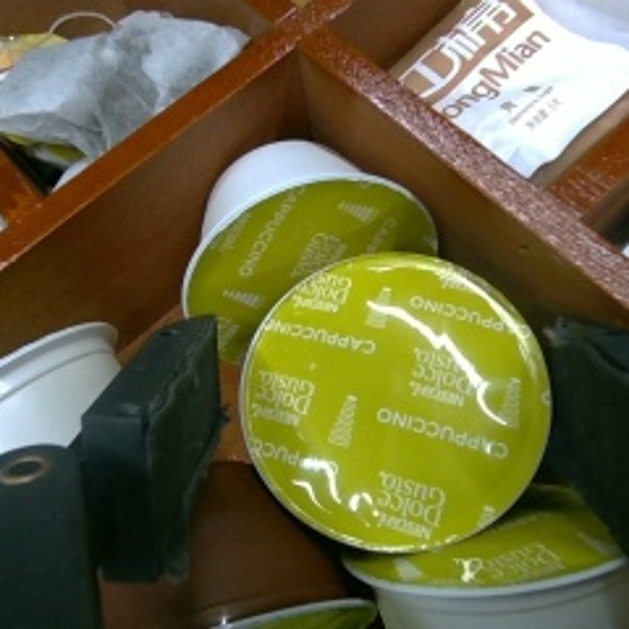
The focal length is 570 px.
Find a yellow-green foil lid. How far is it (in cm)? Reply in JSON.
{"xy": [397, 378], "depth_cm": 9.7}
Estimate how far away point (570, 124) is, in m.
0.115
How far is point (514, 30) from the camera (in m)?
0.127
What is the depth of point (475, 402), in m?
0.094
